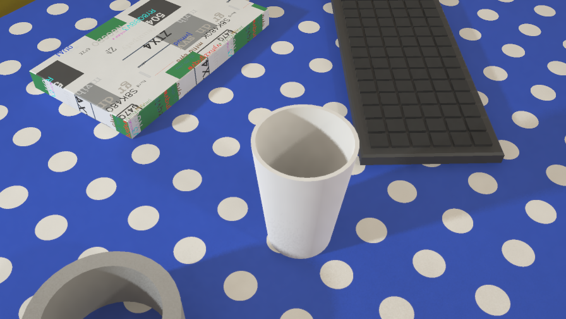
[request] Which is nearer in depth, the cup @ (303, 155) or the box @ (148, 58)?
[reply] Comparing how far the cup @ (303, 155) and the box @ (148, 58) are from the camera, the nearer is the cup.
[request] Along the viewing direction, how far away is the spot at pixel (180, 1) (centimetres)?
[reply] The estimated depth of the spot at pixel (180, 1) from the camera is 65.3 cm.
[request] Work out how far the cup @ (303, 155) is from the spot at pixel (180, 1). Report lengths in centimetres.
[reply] A straight line from the cup @ (303, 155) to the spot at pixel (180, 1) would be 31.4 cm long.
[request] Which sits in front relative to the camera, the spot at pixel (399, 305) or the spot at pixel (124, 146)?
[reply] Checking the spot at pixel (399, 305) against the spot at pixel (124, 146), the one with less depth is the spot at pixel (399, 305).
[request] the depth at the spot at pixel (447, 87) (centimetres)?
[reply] The range from the camera to the spot at pixel (447, 87) is 56.2 cm.
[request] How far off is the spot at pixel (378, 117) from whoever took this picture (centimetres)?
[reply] Seen from the camera, the spot at pixel (378, 117) lies at a depth of 53.0 cm.
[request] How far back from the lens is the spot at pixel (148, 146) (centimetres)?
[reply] The spot at pixel (148, 146) is at a depth of 52.3 cm.
